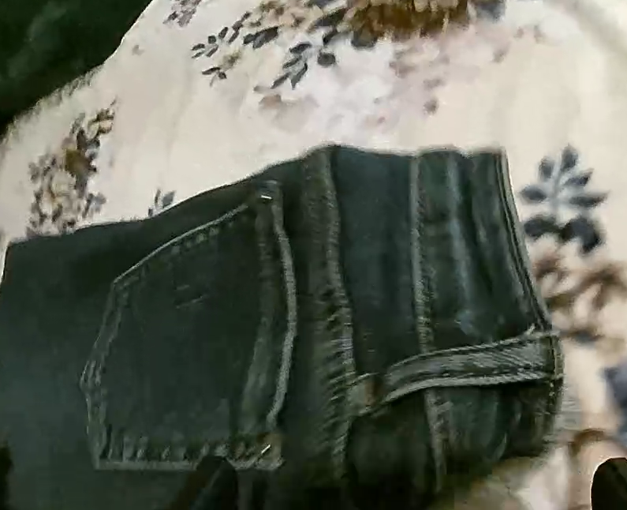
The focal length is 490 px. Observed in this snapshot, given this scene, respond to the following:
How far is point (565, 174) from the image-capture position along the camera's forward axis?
0.884 ft

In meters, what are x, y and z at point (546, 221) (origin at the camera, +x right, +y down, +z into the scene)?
(0.137, -0.023, 0.264)

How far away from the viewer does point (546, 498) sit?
0.204m

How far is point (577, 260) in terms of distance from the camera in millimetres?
246

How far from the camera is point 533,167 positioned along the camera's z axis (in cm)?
28.2

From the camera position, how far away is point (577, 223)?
0.254 meters

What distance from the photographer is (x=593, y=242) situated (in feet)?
0.803

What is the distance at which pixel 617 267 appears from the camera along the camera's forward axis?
9.14 inches

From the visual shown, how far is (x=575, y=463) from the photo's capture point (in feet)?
0.670

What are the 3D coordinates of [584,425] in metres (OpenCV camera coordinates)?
(0.139, 0.086, 0.210)

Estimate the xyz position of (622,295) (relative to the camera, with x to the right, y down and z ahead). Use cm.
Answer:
(16.7, 1.8, 22.5)

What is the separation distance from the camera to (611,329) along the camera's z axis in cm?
22.2
